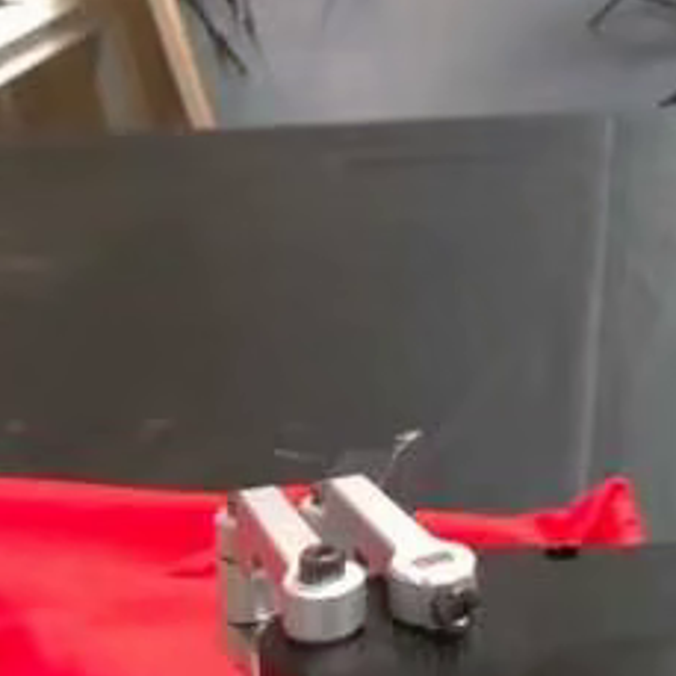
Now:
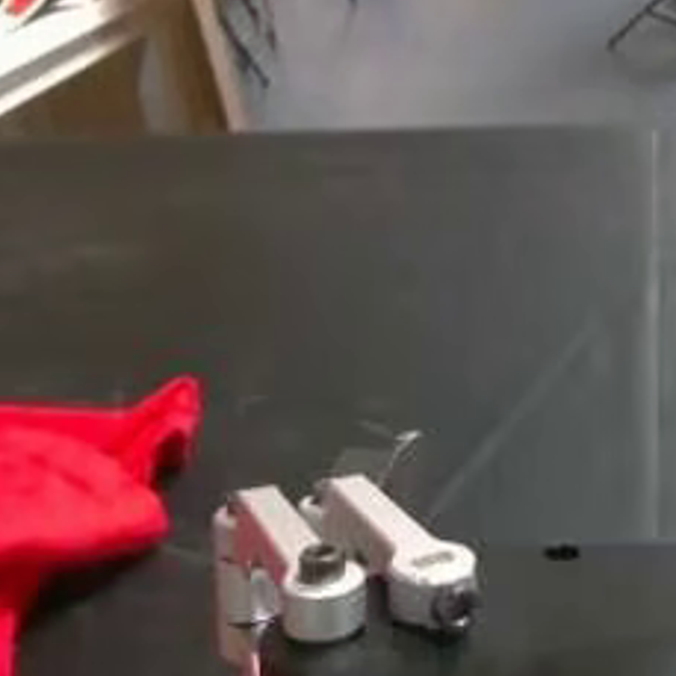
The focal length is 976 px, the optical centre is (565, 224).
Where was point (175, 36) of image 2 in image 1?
[132, 30]
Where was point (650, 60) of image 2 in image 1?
[633, 39]
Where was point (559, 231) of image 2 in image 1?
[501, 231]
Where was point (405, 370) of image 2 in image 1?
[328, 388]
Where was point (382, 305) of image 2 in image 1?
[309, 316]
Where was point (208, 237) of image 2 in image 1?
[133, 245]
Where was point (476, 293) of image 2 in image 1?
[409, 301]
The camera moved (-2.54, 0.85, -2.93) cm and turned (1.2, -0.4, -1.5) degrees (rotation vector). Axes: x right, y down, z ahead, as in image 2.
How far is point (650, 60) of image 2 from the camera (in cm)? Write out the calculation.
Match in image 1: (633, 39)
Lens distortion: small
Corrected for the turn = (633, 39) rotated by (-1.2, 0.4, 1.5) degrees = (644, 62)
Shift in x = 644 - 650 = -6 px, too small to triangulate
Depth ≈ 326.9 cm
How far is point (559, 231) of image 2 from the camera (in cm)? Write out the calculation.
Match in image 1: (501, 231)
Lens distortion: small
Corrected for the turn = (501, 231) rotated by (-1.2, 0.4, 1.5) degrees = (507, 250)
Shift in x = 507 - 559 = -52 px
Pixels from centre = 507 - 565 = -58 px
Depth = (focal length * move right - pixels from centre * move ahead) / shift = (976 * (-2.54) - (-58) * (-2.93)) / (-52) = (-2479.04 - 169.94) / (-52) = -2648.98 / (-52) = 50.9 cm
